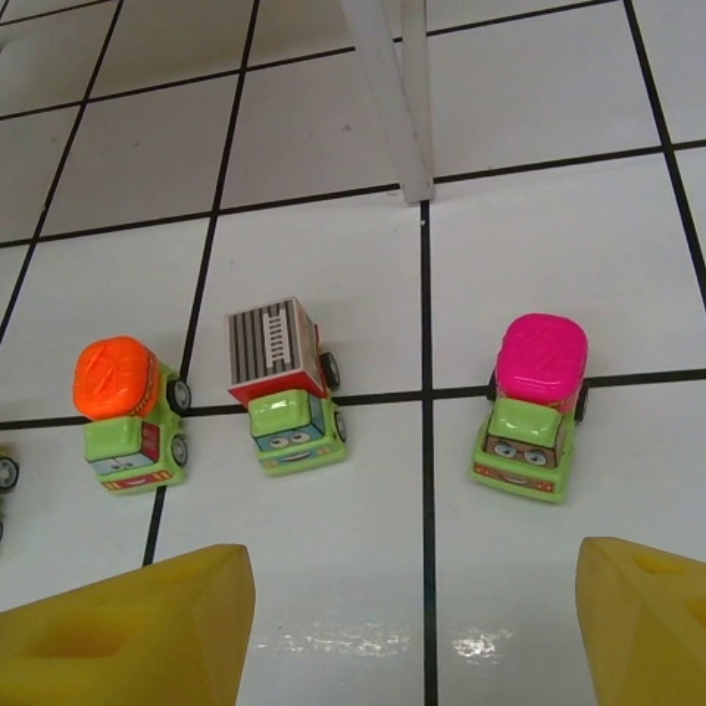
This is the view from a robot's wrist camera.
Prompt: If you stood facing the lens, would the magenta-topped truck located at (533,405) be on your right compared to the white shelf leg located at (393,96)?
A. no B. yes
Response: A

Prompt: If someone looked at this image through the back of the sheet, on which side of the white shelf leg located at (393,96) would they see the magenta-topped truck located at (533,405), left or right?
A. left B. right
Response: A

